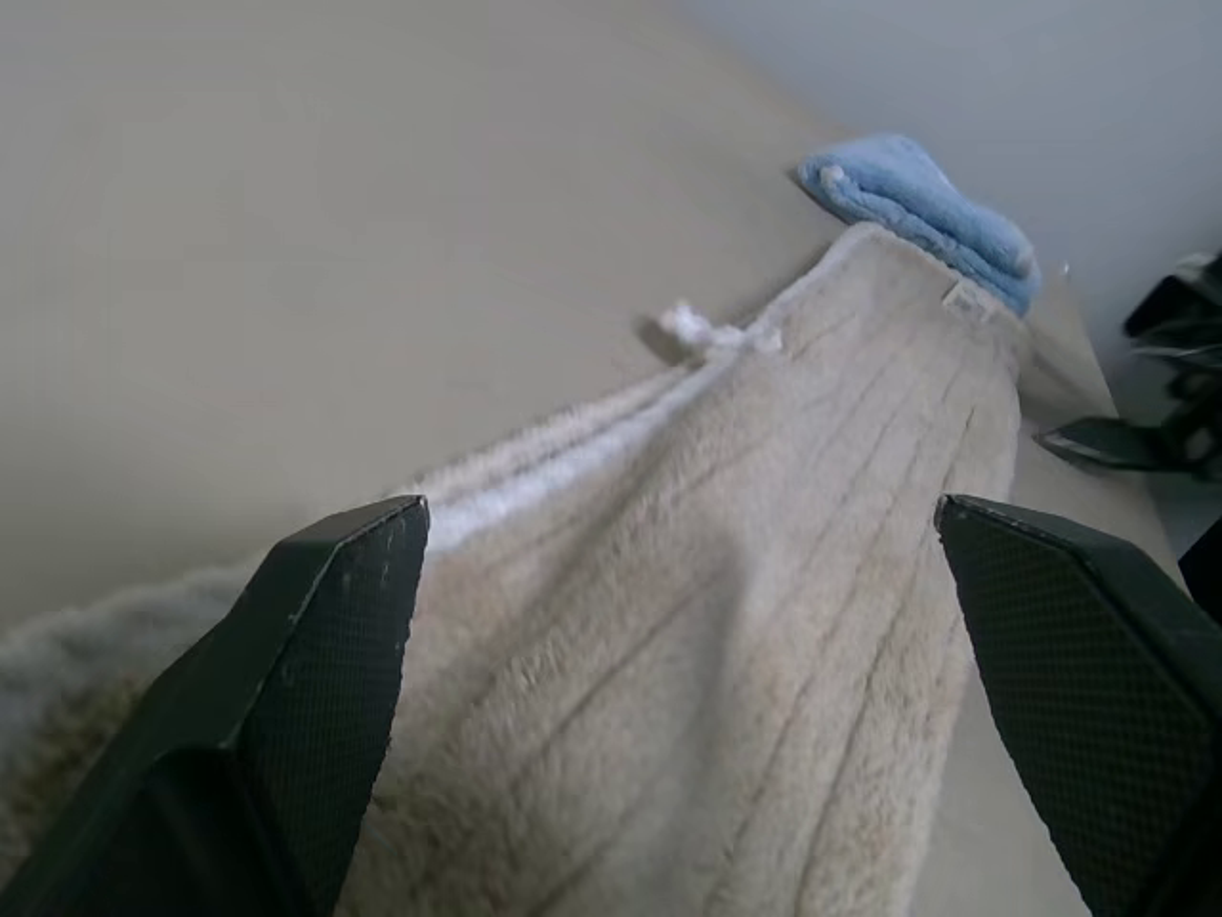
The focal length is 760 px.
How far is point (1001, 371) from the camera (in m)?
0.375
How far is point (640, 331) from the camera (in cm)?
22.7
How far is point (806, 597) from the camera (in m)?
0.170
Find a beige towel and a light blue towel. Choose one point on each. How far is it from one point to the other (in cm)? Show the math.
Beige towel: pixel (684, 669), depth ≈ 13.6 cm
Light blue towel: pixel (881, 180), depth ≈ 45.6 cm
Gap in the image plane ≈ 25.9 cm
Depth gap = 45.6 - 13.6 = 32.0 cm
Distance = √(gap in the image plane² + depth gap²) = √(25.9² + 32.0²) = 41.2 cm
